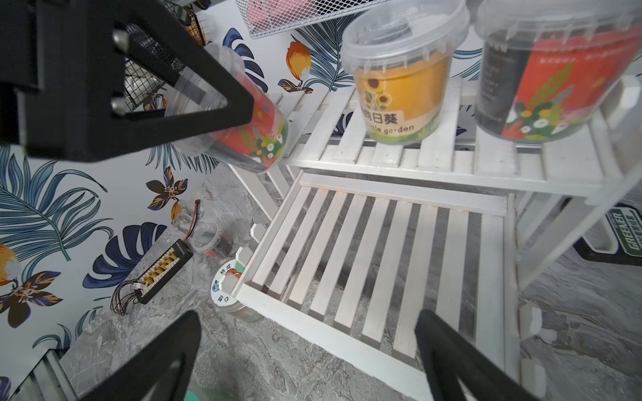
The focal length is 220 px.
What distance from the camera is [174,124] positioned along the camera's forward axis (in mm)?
110

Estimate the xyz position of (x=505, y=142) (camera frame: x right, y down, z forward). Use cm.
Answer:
(11.8, -3.0, 13.6)

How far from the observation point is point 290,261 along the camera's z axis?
0.308 metres

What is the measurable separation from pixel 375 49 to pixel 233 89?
0.271 ft

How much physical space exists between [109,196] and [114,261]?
0.541 ft

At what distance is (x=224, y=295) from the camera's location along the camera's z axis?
0.362m

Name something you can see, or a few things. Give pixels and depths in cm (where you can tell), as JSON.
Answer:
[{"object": "sunflower tub", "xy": [396, 93], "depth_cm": 13.3}, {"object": "red-label tub", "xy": [555, 77], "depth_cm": 10.3}, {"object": "small clear tub", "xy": [212, 239]}, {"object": "seed container", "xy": [250, 135], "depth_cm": 16.3}]

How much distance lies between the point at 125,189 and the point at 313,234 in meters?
0.556

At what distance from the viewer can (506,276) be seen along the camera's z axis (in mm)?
213

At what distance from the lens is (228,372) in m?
0.373

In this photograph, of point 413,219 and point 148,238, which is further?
point 148,238

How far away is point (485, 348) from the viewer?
19.5cm

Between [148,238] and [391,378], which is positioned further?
[148,238]

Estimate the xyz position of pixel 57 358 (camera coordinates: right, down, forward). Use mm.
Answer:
(-568, 341, 504)

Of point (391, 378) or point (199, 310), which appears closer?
point (391, 378)

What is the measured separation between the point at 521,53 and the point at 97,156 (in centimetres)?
18.7

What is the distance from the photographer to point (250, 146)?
0.550ft

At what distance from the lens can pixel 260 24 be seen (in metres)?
0.380
